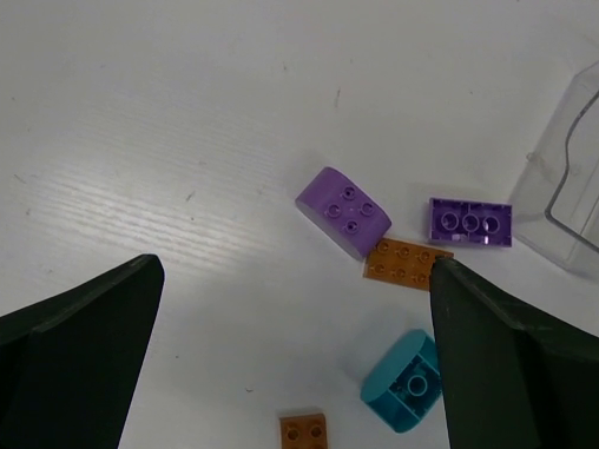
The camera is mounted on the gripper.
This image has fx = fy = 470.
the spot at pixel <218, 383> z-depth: 319 millimetres
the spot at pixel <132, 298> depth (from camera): 126 millimetres
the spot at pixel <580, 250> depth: 365 millimetres
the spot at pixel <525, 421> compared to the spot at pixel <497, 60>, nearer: The spot at pixel <525, 421>
